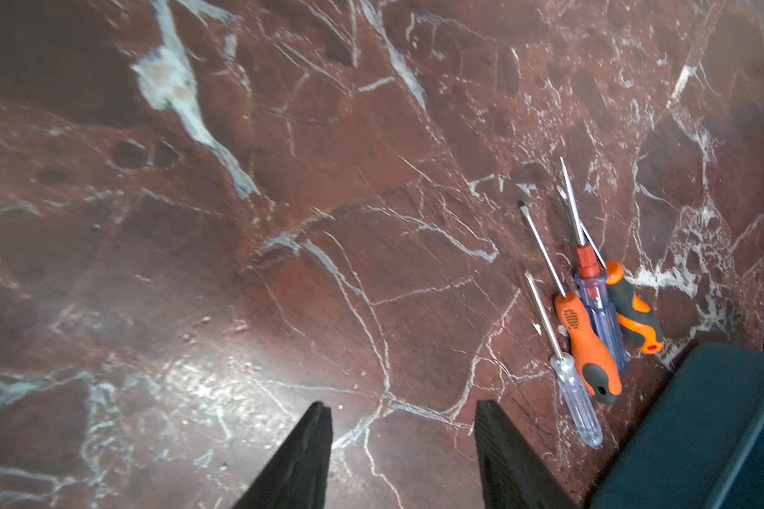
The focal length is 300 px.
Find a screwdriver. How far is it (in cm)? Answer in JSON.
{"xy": [579, 403], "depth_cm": 22.1}
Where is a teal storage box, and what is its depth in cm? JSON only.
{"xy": [728, 446], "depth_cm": 21.4}
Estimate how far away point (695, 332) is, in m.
0.296
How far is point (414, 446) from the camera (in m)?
0.186
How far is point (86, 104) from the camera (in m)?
0.121
